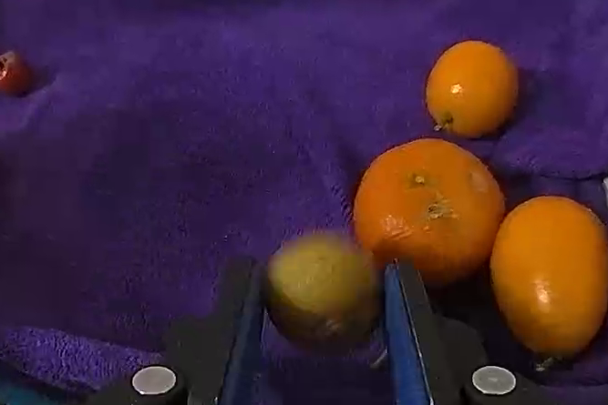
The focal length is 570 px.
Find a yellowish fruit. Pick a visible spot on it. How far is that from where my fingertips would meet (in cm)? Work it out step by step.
Where the fingertips would meet: at (326, 284), depth ≈ 12.9 cm
Yellowish fruit: at (324, 298), depth ≈ 10.5 cm
Ahead = object depth - fingertip depth = 10.5 - 12.9 = -2.4 cm
Right of the fingertips ≈ -0.1 cm
Down from the fingertips ≈ -0.4 cm
Distance = √(ahead² + right² + down²) = √((-2.4)² + (-0.1)² + (-0.4)²) = 2.4 cm
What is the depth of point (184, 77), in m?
0.252
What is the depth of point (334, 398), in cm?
11.6
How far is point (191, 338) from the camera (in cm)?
8.9
